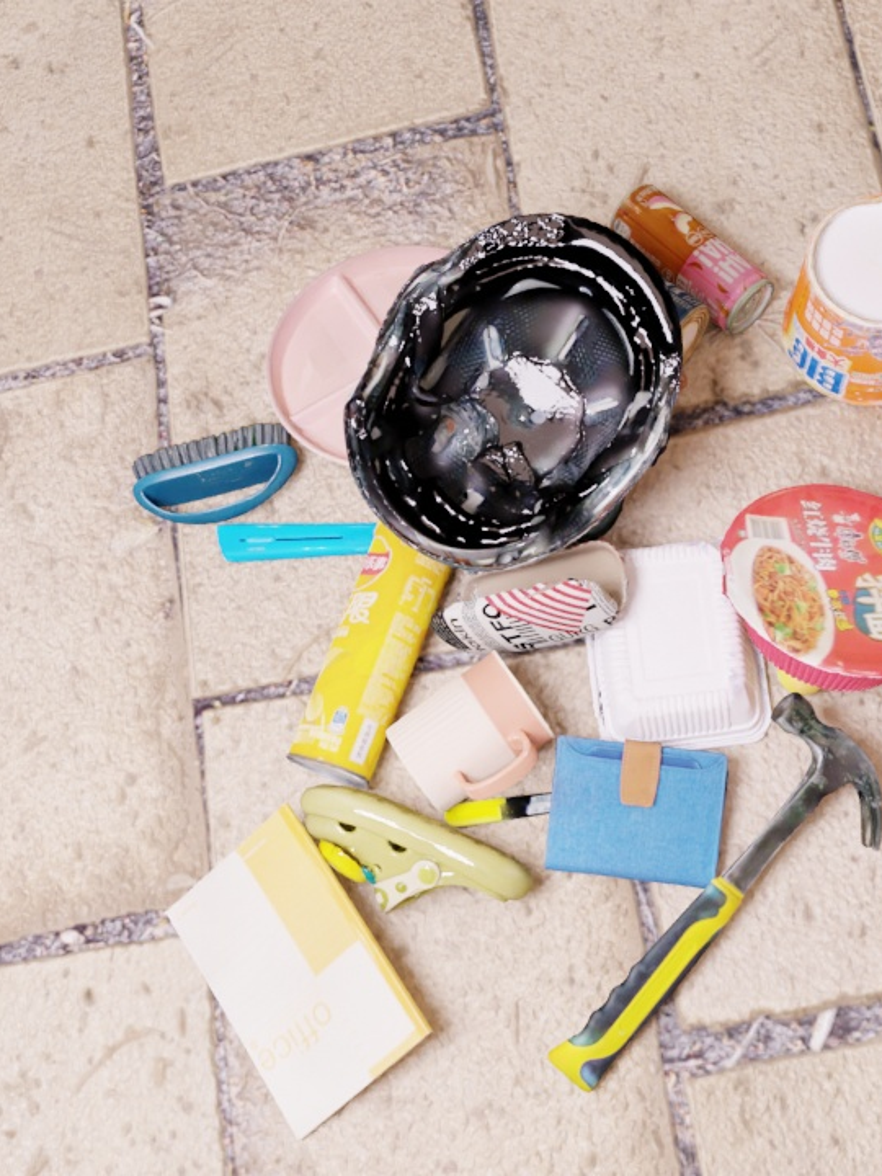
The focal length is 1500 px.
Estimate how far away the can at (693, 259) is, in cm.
127.8
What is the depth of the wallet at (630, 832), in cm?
113.8
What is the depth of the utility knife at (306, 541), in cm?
126.2
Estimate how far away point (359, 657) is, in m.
1.159
